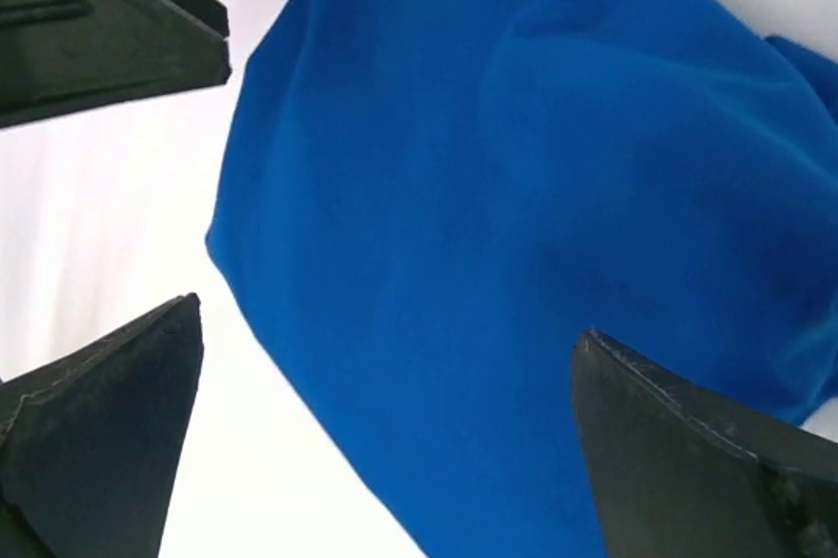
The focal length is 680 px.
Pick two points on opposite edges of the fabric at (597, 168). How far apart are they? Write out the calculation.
Physical size ≈ 22.6 cm
Opposite edges: (298, 392), (772, 39)
Apparent size = √((772 − 298)² + (392 − 39)²) = 591 px
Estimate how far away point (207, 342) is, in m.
0.404
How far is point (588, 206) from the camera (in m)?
0.212
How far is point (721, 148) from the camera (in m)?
0.184
